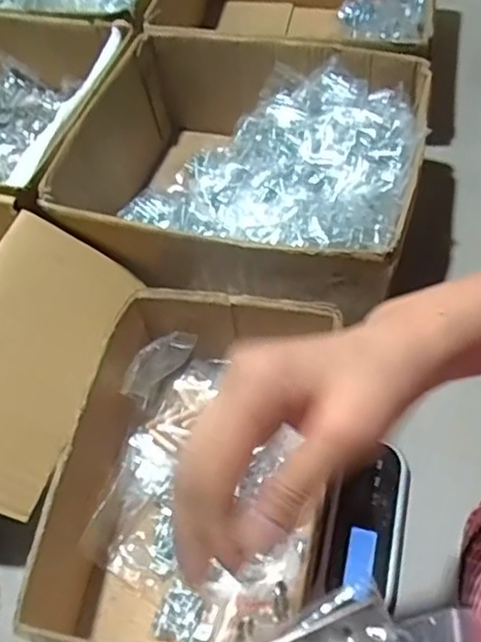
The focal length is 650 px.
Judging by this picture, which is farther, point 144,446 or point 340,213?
point 340,213

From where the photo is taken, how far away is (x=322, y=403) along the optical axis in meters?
0.267

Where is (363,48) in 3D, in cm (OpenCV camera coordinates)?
(12.5, -27.6, 66.5)

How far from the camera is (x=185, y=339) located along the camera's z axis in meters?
0.507

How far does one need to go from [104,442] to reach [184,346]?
0.300ft

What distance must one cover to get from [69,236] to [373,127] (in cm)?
29.5

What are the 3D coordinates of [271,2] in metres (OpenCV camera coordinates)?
(0.044, -0.449, 0.935)

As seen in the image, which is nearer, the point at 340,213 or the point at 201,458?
the point at 201,458

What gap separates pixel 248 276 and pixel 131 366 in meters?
0.130

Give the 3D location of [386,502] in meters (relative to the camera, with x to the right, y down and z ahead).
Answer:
(0.116, 0.144, 0.506)

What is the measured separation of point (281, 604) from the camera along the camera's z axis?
43.1cm

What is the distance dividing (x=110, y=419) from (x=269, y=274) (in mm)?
177

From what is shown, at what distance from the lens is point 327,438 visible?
0.863 feet

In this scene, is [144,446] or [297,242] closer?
[144,446]

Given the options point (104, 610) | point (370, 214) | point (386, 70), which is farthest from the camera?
point (386, 70)

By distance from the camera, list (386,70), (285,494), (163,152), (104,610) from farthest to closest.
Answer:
(163,152) > (386,70) > (104,610) > (285,494)

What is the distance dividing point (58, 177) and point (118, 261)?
90 mm

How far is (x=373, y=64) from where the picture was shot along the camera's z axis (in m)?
0.669

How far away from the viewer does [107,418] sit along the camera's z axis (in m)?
0.482

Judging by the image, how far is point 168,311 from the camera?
1.673 feet

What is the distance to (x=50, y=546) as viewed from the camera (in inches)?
16.53

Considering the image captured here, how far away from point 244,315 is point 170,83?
1.256 feet

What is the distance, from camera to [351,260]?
51.5cm
